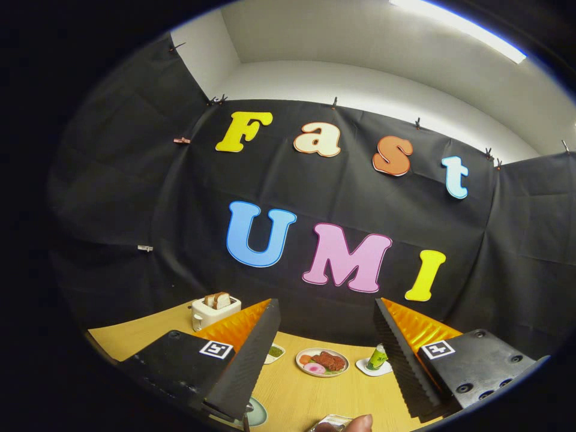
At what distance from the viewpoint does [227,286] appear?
860mm

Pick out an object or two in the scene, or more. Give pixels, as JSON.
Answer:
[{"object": "wooden table", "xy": [302, 396]}, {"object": "thin dark handle", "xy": [245, 422]}, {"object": "white coaster", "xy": [371, 371]}]

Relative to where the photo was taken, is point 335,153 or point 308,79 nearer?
point 335,153

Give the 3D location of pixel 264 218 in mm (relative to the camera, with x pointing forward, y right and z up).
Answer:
(856, -105, -13)

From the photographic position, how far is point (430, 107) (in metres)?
0.874

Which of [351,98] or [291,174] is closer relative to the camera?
[291,174]

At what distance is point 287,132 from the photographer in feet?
2.977

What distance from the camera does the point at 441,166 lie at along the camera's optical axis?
2.296 ft

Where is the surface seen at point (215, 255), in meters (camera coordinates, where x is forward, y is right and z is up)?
(0.892, -0.360, -0.209)

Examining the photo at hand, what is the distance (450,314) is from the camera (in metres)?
0.586

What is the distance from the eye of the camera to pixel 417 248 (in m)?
0.681

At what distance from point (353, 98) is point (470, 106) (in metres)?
1.058

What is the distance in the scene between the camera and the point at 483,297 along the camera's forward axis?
475 millimetres

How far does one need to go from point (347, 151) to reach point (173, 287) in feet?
4.055

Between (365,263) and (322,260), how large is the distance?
0.175 meters

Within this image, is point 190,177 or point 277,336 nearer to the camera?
point 277,336

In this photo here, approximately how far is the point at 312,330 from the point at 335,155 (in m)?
0.921

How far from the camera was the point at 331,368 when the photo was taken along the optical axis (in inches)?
18.60
